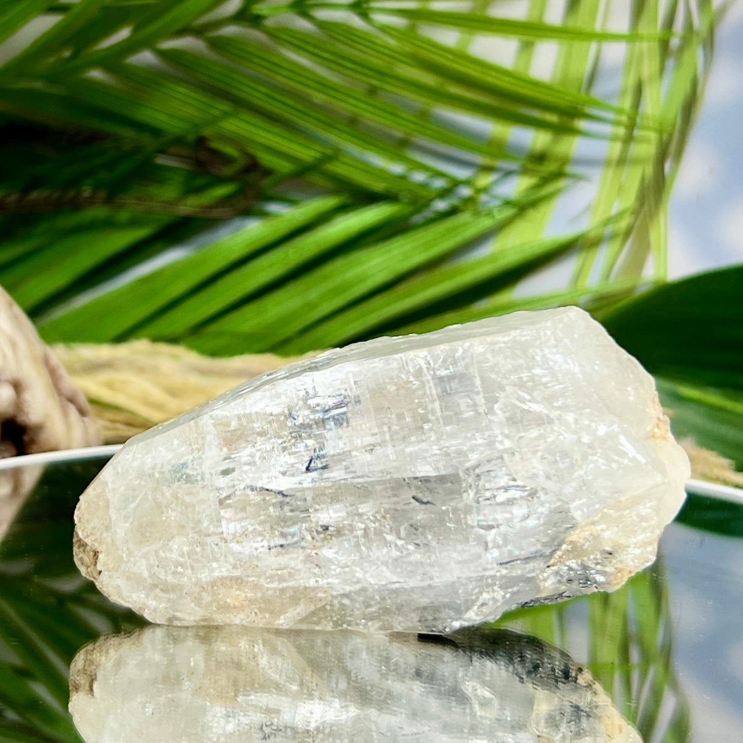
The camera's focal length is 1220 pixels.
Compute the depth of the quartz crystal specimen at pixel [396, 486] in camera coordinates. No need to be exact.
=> 16 cm
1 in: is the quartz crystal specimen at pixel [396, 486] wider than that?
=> Yes
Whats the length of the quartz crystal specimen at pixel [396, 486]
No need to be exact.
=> 8 cm
